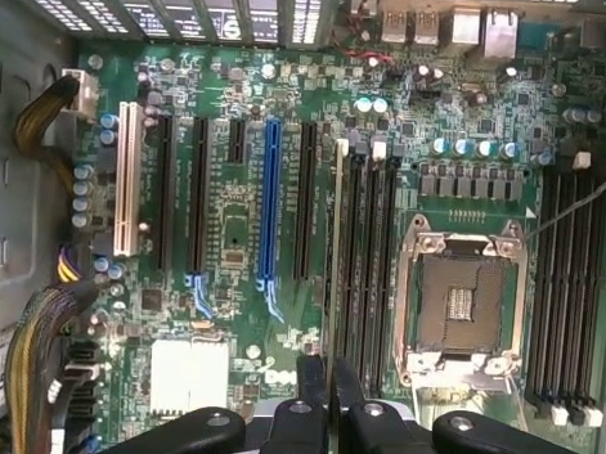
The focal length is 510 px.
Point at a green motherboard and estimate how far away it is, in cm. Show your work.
Position in the image: (290, 167)
Endpoints: (76, 230), (534, 238)
Span in the image = sqrt((534 - 76)**2 + (238 - 230)**2) = 458 px
Physical span ~ 26.4 cm
Distance = focal length * physical span / span in the image = 510 * 26.4 / 458 = 29.4 cm
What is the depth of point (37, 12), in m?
0.247
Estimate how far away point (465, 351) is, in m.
0.299
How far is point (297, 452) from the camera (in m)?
0.091
